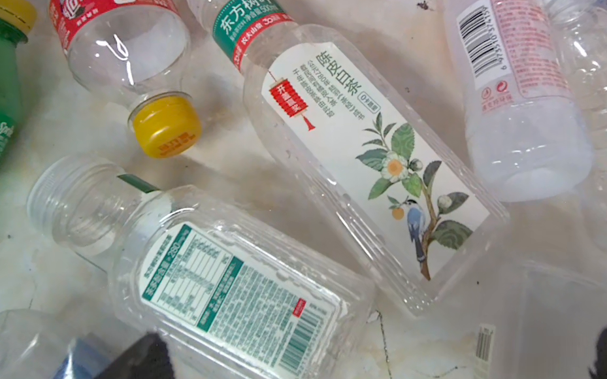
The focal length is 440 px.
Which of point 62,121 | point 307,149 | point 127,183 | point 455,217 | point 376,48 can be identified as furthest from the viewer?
point 62,121

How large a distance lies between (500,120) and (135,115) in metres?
0.177

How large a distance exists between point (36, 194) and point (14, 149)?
81mm

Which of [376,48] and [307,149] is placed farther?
[376,48]

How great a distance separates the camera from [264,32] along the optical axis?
224 mm

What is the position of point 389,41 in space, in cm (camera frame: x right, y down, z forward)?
(5.5, -8.9, 26.8)

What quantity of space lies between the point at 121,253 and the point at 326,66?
0.378 ft

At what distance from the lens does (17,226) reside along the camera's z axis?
280 mm

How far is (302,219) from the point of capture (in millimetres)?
254

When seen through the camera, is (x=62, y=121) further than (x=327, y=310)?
Yes

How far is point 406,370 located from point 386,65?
0.159 meters

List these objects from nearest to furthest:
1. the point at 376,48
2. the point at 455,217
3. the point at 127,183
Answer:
the point at 455,217, the point at 127,183, the point at 376,48

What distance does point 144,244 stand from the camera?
0.663 feet

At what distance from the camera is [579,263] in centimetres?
22.2

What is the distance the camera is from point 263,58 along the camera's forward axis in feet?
0.711

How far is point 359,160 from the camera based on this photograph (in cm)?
19.2

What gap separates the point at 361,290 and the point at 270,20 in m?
0.133

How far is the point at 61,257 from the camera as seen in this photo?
27.2cm

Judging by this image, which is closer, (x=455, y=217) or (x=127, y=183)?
(x=455, y=217)

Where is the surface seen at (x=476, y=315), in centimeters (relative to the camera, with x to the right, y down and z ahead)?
(8.9, 6.0, 22.7)

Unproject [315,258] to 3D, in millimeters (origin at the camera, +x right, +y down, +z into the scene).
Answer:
(7, 25, 191)

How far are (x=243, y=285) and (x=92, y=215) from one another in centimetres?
8.2

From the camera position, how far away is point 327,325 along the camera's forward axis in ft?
0.596
